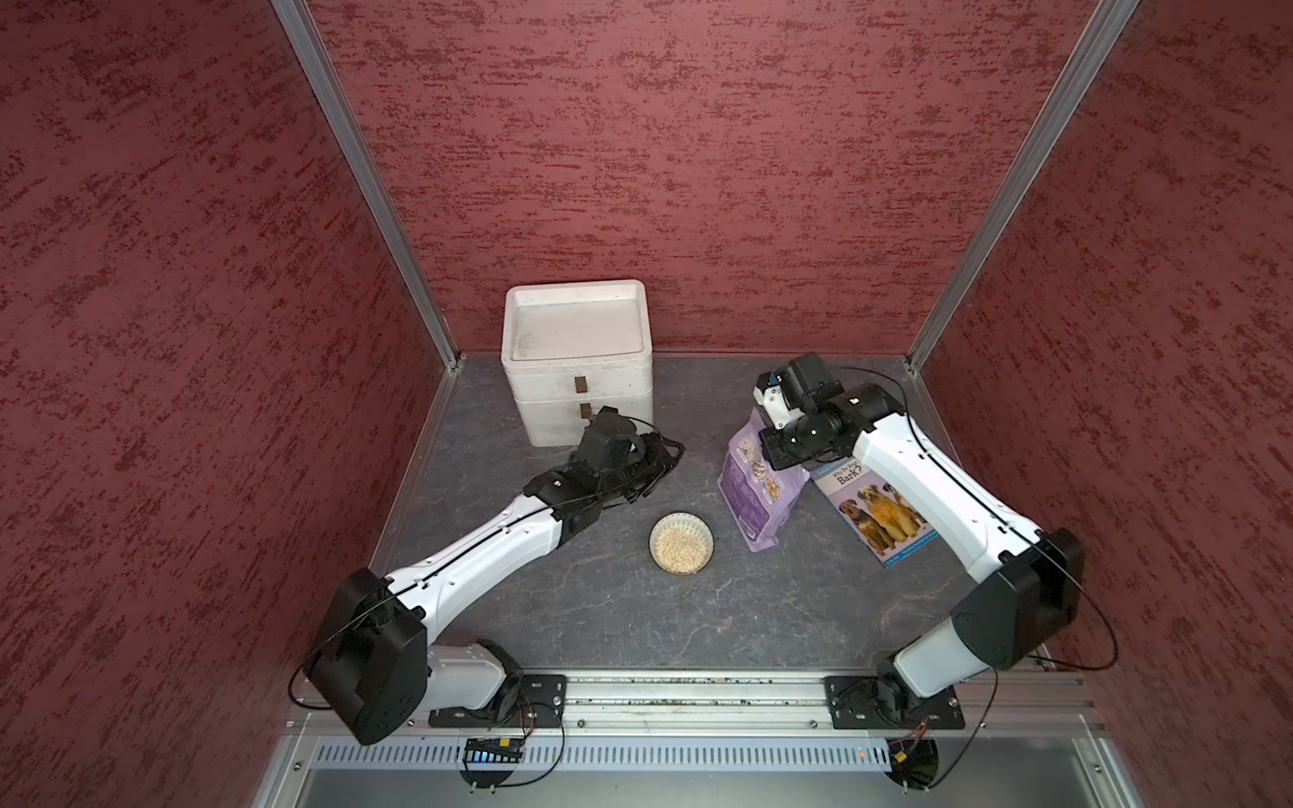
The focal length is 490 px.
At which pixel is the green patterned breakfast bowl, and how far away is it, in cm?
(680, 543), 86.6 cm
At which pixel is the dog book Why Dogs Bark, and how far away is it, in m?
(878, 526), 0.926 m
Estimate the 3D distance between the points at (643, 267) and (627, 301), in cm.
12.4
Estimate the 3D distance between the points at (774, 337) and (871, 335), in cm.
24.3
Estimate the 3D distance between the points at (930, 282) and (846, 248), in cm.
23.5
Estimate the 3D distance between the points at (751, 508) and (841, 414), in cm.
35.6
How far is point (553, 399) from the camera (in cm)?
93.7
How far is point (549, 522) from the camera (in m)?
0.550
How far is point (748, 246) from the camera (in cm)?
102.2
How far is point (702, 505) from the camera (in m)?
0.976
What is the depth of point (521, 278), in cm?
108.7
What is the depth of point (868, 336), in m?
1.225
